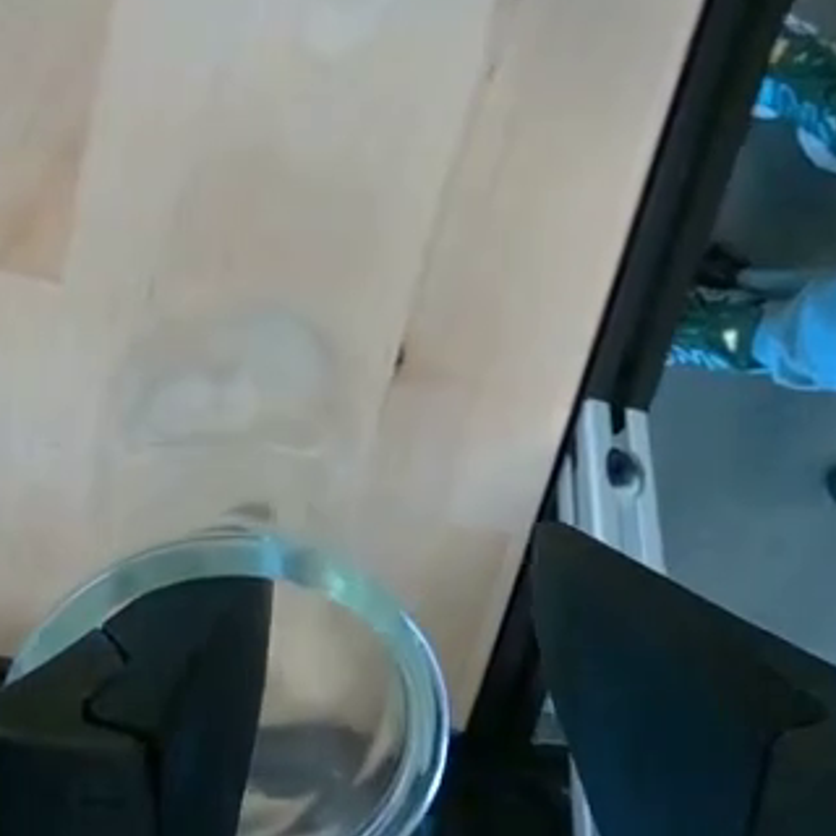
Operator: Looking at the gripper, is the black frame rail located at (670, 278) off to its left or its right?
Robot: Right, no doubt.
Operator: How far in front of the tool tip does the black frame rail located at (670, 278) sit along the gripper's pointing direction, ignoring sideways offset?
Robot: 132 millimetres more.
